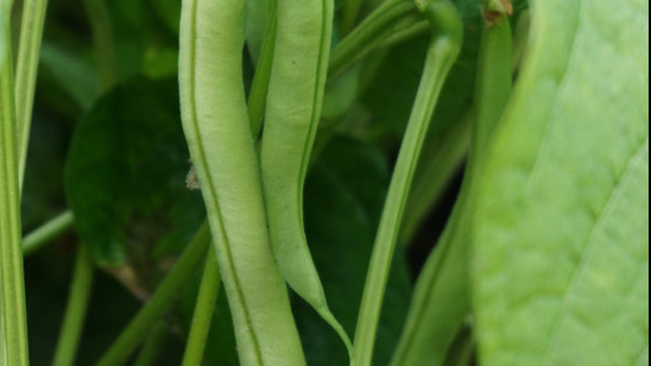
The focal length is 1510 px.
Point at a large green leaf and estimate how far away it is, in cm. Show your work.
Pixel: (132, 178)
Edge pixels: (132, 79), (132, 285)
Size in pixels = 285 - 79 = 206 px
Physical size ~ 5.6 cm
Depth = focal length * physical size / size in pixels = 1510 * 5.6 / 206 = 41.0 cm
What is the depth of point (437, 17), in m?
0.30
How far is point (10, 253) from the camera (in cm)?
27.0
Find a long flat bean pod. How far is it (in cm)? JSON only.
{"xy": [303, 19], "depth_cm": 27.9}
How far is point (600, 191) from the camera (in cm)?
24.1
